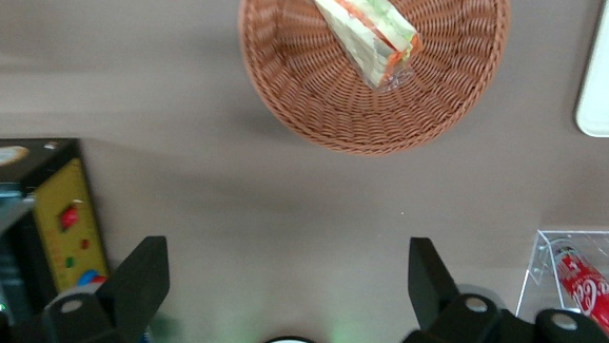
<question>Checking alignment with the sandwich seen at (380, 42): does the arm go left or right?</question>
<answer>right</answer>
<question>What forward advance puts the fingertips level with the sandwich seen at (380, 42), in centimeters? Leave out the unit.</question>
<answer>23.2</answer>
